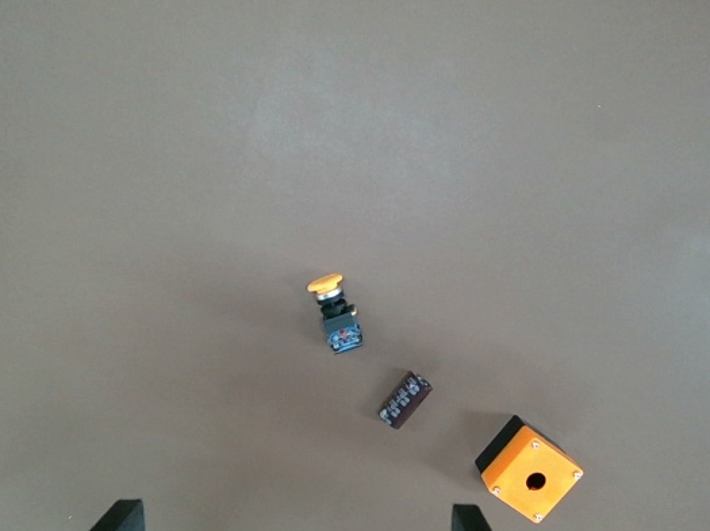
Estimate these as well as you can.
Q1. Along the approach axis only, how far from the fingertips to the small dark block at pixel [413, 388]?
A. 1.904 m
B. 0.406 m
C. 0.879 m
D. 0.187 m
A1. B

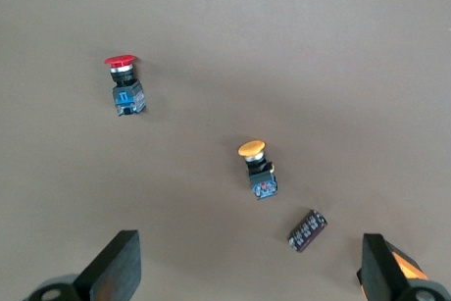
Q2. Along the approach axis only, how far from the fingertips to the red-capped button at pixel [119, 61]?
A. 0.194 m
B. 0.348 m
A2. B

